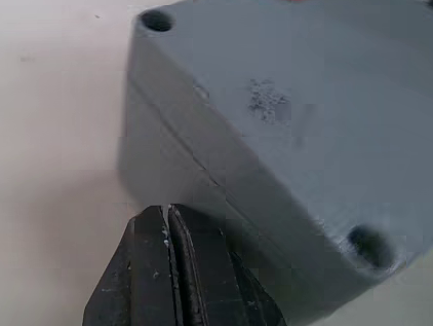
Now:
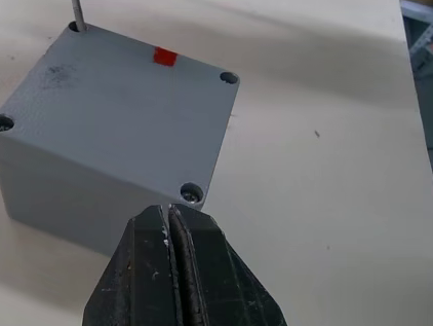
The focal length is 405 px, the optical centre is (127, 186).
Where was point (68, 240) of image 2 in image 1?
hidden
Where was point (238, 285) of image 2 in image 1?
on the gripper
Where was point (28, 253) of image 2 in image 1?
hidden
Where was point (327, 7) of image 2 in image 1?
out of view
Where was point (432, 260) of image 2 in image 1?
out of view
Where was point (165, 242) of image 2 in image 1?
on the gripper
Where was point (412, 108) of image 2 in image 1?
out of view
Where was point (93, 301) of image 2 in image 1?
on the gripper
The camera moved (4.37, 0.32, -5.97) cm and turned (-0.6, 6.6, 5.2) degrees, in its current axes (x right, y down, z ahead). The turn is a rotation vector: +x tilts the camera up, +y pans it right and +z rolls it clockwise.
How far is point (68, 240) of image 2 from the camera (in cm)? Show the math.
Same point in image 1: hidden, so can't triangulate
Depth by eye ≈ 17.1 cm
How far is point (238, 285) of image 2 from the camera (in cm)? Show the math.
Same point in image 1: it moves with the camera, so can't triangulate
Depth by eye ≈ 6.6 cm
